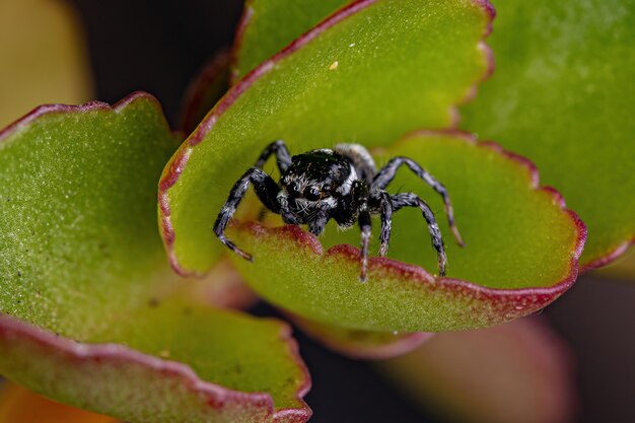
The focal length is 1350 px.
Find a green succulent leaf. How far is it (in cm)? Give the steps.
Location: (408, 293)
Edge pixels: (250, 284), (581, 223)
Size in the image = √((581 − 250)² + (284 − 223)²) = 337 px
True size ≈ 1.0 cm
Depth = focal length × true size ÷ size in the image = 1350 × 1.0 ÷ 337 = 4.0 cm
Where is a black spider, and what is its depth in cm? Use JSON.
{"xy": [334, 194], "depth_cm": 4.8}
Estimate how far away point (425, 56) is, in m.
0.044
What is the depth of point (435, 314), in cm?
3.8
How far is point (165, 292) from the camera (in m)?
0.045
